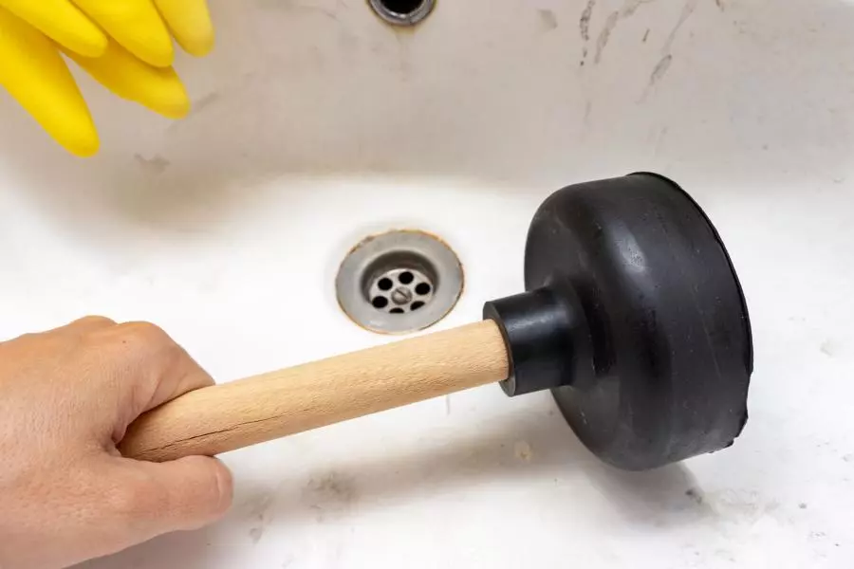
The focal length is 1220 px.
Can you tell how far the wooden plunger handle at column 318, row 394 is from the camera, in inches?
Roughly 21.9in from the viewpoint.
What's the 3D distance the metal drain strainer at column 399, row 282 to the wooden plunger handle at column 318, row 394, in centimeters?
Looks like 19.0cm.
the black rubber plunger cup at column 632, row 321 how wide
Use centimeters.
It's about 12.8cm across.
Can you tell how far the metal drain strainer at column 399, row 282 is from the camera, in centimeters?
Looks like 73.6cm.
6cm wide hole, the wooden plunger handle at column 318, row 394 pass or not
yes
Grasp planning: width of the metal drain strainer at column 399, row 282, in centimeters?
Probably around 7.6cm.
